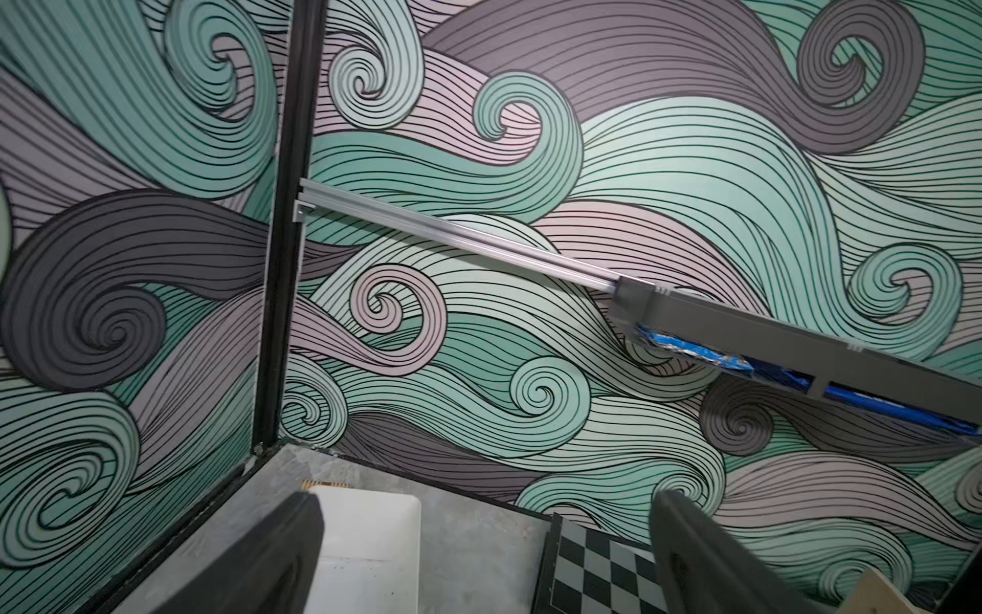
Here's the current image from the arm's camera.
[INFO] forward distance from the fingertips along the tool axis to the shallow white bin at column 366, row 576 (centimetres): 17
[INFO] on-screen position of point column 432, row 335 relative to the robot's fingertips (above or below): above
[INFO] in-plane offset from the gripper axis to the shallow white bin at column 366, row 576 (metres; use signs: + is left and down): (0.14, 0.36)
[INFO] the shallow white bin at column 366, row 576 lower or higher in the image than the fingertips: lower
